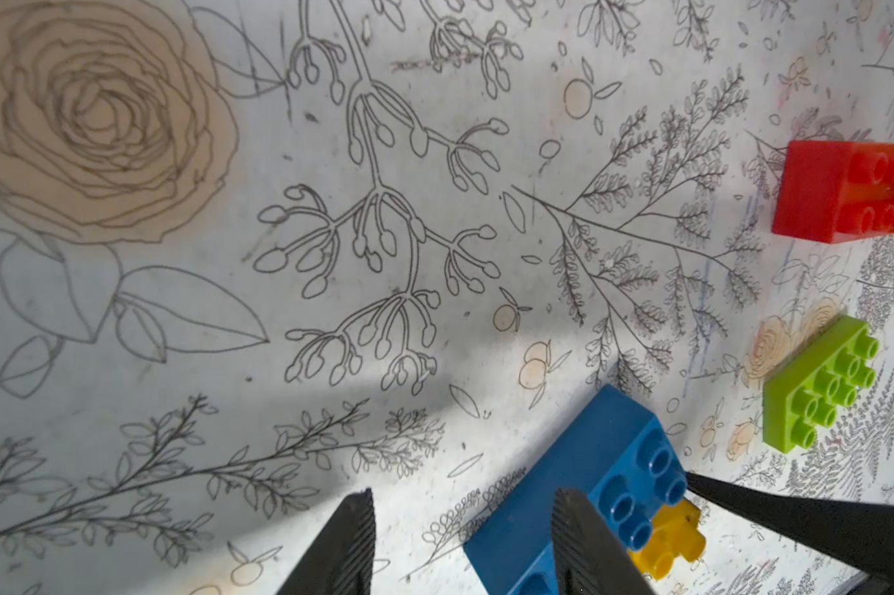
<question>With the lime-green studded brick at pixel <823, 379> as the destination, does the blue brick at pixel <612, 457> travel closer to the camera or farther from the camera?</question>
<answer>farther</answer>
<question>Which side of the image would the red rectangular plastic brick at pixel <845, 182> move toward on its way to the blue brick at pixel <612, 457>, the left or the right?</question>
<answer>left</answer>
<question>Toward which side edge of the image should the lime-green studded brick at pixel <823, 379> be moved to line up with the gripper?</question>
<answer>left</answer>
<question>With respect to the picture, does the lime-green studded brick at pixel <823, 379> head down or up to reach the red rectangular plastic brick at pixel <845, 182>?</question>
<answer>up</answer>
